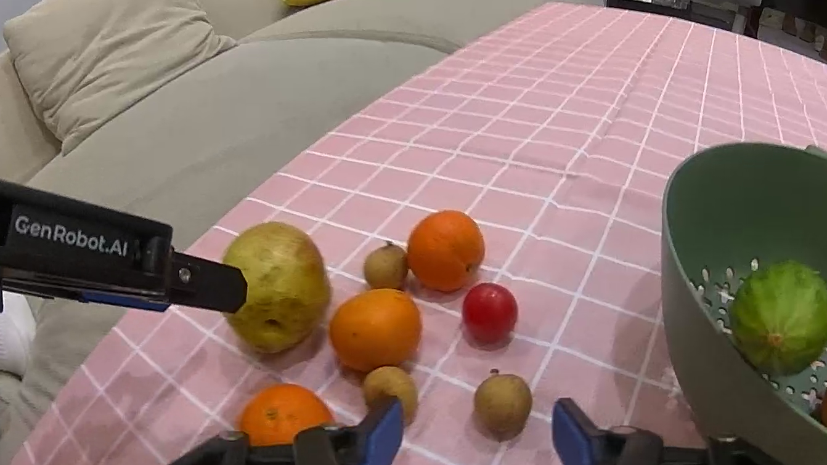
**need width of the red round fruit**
2.7 cm

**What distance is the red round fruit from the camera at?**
21.9 cm

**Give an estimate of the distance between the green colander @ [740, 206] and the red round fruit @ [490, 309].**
15.6 cm

